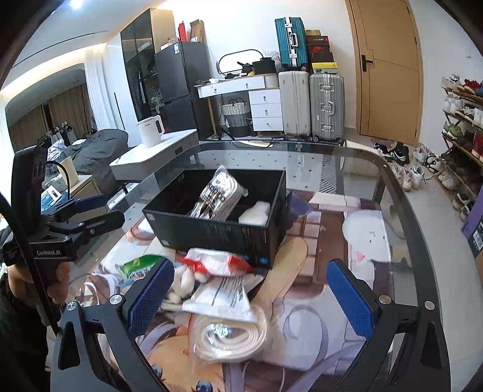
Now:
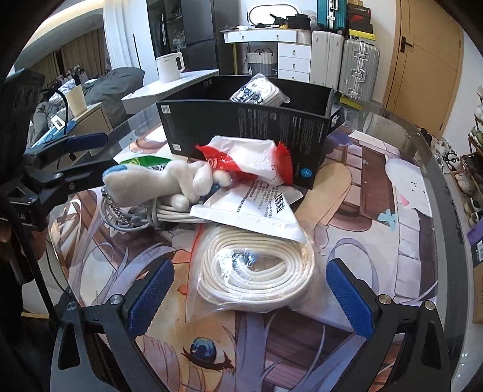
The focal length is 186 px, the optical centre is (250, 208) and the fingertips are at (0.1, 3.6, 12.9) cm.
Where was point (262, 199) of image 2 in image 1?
[231, 288]
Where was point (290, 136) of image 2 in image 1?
[244, 240]
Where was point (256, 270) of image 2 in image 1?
[229, 338]
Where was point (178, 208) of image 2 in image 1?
[174, 302]
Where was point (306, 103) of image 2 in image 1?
[260, 194]
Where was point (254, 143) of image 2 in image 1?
[217, 254]
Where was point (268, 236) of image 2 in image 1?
[233, 319]
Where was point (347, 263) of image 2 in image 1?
[298, 326]
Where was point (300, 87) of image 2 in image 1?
[255, 176]
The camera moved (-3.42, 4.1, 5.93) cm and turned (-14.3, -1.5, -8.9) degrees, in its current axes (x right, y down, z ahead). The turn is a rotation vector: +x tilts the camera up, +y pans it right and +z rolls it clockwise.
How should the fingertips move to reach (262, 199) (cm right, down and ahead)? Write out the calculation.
Match in image 1: (231, 288)
Lens distortion: too large to triangulate
Estimated depth ~ 13.6 cm
Right of the camera = (x - centre x) * depth / focal length = (262 - 250) * 13.6 / 186 = 0.9 cm
Down from the camera = (y - centre y) * depth / focal length = (199 - 208) * 13.6 / 186 = -0.7 cm
Offset = (right, down, depth) - fingertips = (0.9, -0.7, 13.6) - (0.1, 3.6, 12.9) = (0.8, -4.3, 0.7) cm
Would the fingertips close on that exact spot? no
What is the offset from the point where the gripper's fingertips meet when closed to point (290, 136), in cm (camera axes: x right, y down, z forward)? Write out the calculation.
Match in image 1: (244, 240)
Lens distortion: too large to triangulate
Estimated depth ~ 13.8 cm
Right of the camera ~ 3.2 cm
Down from the camera ~ -5.8 cm
Offset = (right, down, depth) - fingertips = (3.2, -5.8, 13.8) - (0.1, 3.6, 12.9) = (3.1, -9.4, 0.9) cm
Would the fingertips close on that exact spot? no
